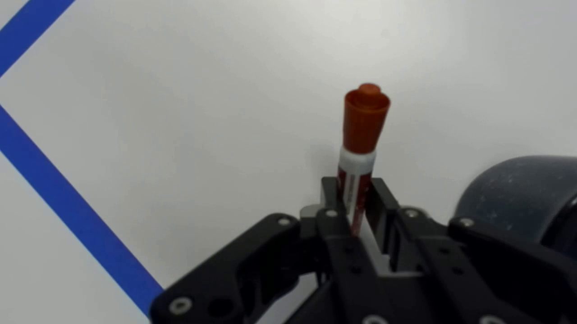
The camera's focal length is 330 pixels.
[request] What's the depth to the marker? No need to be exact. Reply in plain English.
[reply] In camera coordinates, the marker has a depth of 5 inches.
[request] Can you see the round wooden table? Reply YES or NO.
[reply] NO
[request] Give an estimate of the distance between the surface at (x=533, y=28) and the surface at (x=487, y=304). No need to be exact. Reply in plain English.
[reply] In the real scene, the surface at (x=533, y=28) and the surface at (x=487, y=304) are separated by 8 inches, point to point.
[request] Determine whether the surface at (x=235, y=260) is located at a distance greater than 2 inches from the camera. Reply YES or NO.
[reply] YES
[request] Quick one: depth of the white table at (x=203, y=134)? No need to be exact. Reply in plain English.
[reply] The white table at (x=203, y=134) lies at roughly 9 inches from the camera.
